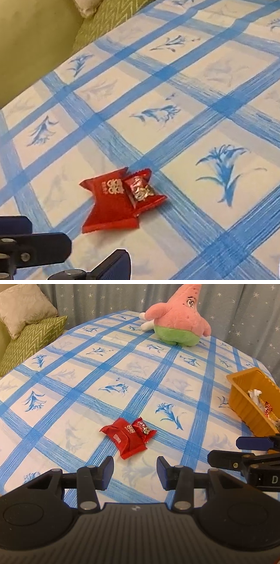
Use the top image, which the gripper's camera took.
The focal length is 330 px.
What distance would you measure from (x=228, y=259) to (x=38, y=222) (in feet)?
0.63

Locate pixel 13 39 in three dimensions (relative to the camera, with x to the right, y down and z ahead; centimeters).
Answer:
(-49.9, -39.1, 119.1)

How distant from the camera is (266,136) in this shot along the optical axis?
0.28 metres

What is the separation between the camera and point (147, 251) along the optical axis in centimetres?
24.4

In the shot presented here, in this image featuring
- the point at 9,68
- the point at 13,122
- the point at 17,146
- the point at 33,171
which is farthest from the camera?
the point at 9,68

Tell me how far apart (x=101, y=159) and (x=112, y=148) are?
1.6 centimetres

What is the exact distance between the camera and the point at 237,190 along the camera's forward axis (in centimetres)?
25.1

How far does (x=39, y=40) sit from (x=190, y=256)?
1200mm

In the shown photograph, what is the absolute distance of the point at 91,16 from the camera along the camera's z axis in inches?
44.74

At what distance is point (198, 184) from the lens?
0.27 m

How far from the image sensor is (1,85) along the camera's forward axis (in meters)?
1.23

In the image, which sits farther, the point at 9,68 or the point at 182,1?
the point at 9,68

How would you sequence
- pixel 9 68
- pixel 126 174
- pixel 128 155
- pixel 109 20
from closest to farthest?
pixel 126 174 < pixel 128 155 < pixel 109 20 < pixel 9 68

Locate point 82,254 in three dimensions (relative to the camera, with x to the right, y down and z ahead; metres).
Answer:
(-0.050, 0.093, 0.266)

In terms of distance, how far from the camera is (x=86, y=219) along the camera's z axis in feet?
0.88

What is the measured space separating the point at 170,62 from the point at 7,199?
0.26 meters

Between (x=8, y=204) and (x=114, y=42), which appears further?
(x=114, y=42)

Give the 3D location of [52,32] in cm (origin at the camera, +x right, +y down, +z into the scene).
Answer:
(-35.6, -42.4, 125.0)

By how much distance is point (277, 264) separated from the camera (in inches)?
7.68

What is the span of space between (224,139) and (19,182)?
0.24 metres

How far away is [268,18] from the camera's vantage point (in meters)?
0.43

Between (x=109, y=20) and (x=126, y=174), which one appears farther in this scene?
(x=109, y=20)

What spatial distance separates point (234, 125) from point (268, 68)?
95 mm
